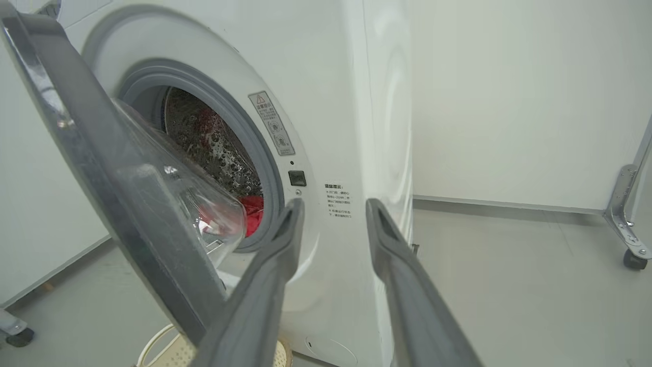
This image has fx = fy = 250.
Q: If I'm looking through this camera, how far away is the spot at pixel (359,179), in millimeters?
A: 270
Q: Give the depth of the spot at pixel (242,112) relative to the camera. Measure in millimeters.
A: 302
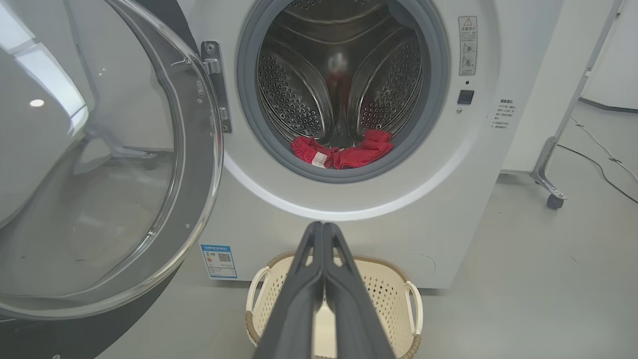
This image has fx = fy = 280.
Q: If I'm looking through this camera, how far away is the clothes at (346,154), in millimeters?
A: 519
Q: Give the depth of the spot at pixel (575,309) relative to the camera. Measure in millimeters.
A: 615
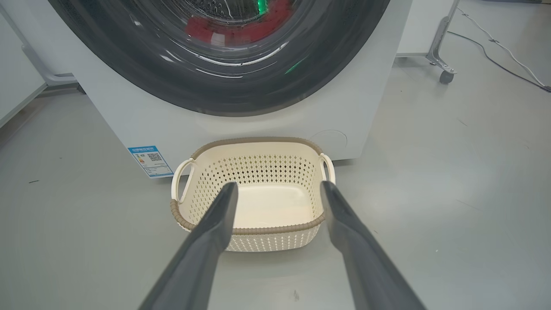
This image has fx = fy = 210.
Q: If I'm looking through this camera, how far away is the spot at pixel (503,186), in millimeters?
A: 541
Q: Give the depth of the washing machine at (129,125) relative to the camera. Measure in millimeters.
A: 427
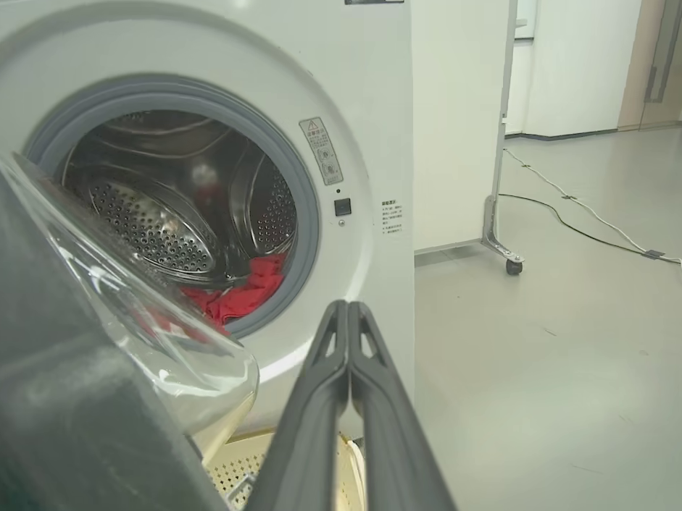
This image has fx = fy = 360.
Q: If I'm looking through this camera, how far away is the washing machine at (369,104), in millimeters?
A: 391
Q: Give the depth of the spot at pixel (606,160) relative to the camera. Measure in millimeters.
A: 2384
